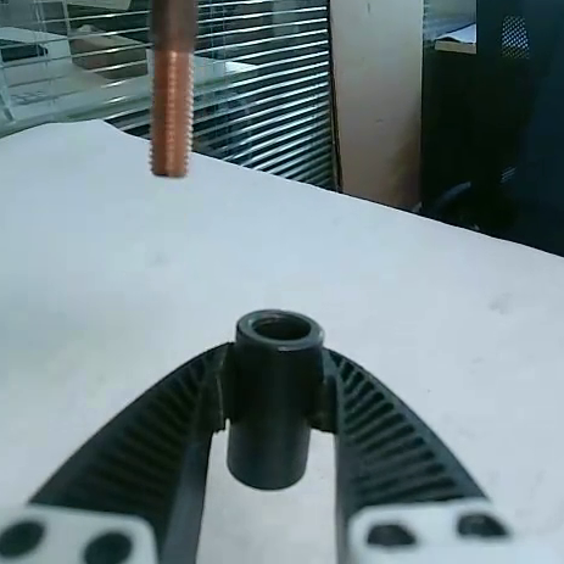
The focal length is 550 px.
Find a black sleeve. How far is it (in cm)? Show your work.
Location: (275, 400)
Edge pixels: (279, 311), (279, 489)
Size in the image = 489 - 311 = 178 px
Real size ~ 4.2 cm
Distance from the camera = focal length * real size / size in the image = 550 * 4.2 / 178 = 13.0 cm
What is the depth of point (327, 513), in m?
0.24
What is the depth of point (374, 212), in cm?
49.0
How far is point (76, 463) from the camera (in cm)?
8.8
